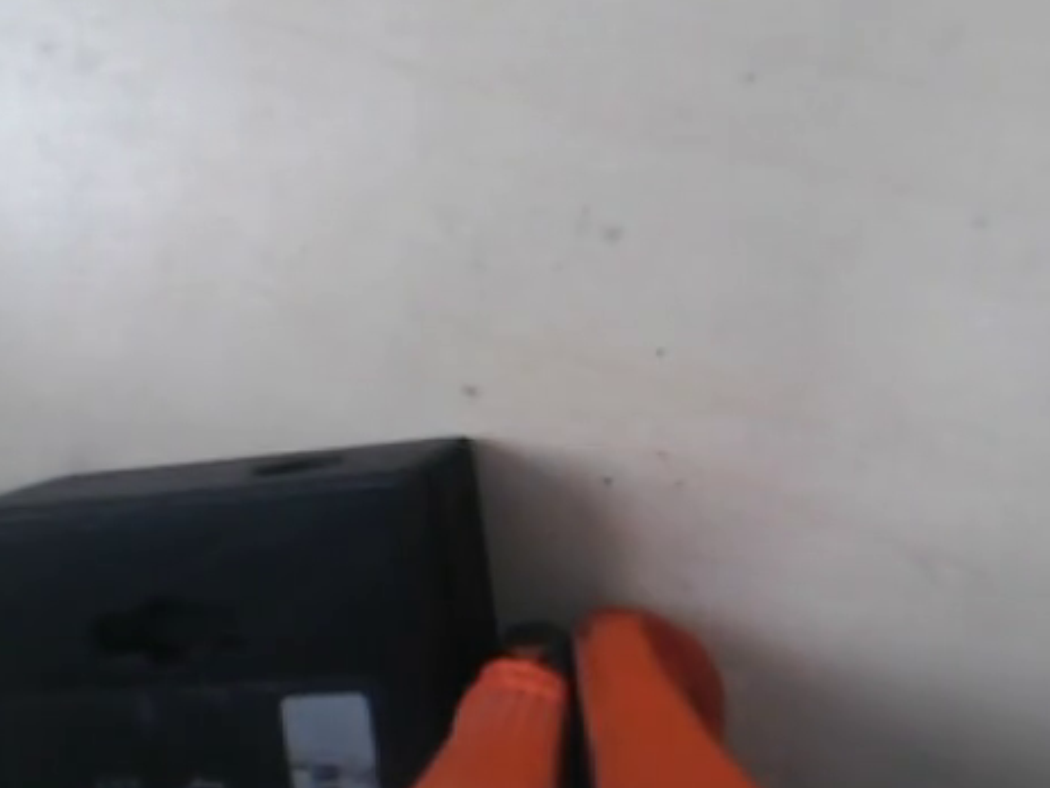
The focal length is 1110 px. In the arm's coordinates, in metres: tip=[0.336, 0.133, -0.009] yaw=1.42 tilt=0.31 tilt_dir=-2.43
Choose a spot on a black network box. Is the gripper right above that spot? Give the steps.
Black network box: pixel (216, 660)
Spot straight below the gripper: (607, 665)
Error right in the image ≈ -0.038 m
Error up in the image ≈ 0.006 m
Image right, in the arm's axes = (cos(yaw), sin(yaw)) = (cos(1.42), sin(1.42)) = (0.150, 0.989)
Image up, in the arm's axes = (-sin(yaw), cos(yaw)) = (-0.989, 0.150)
Move = error right × image right + error up × image up = -0.038 × (0.150, 0.989) + 0.006 × (-0.989, 0.150) = (-0.012, -0.037) m
New position = tip + move = (0.336, 0.133) + (-0.012, -0.037) = (0.324, 0.096) m
Length of the move = √((-0.012)² + (-0.037)²) = 0.039 m
Lined up (within 0.02 m)? 0.039 ≥ 0.02, so no
